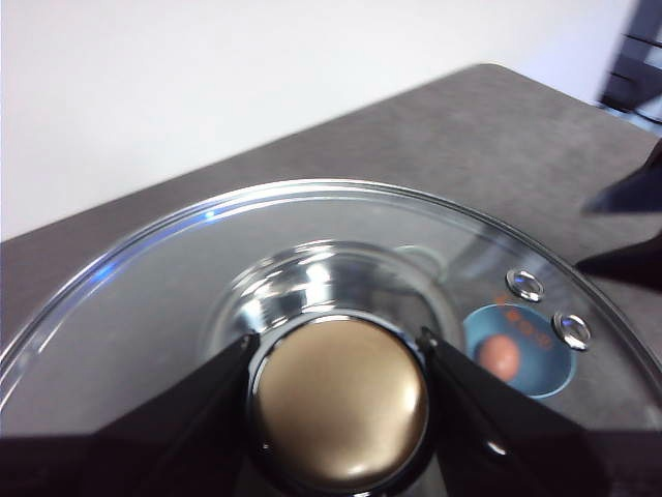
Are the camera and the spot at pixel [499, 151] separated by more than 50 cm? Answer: Yes.
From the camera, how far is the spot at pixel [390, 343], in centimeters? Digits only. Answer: 10.6
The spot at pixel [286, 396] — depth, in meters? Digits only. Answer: 0.097
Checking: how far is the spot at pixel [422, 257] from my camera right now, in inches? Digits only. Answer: 9.0
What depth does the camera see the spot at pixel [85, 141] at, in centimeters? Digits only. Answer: 71.0
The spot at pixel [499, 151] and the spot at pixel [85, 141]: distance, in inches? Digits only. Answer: 27.4
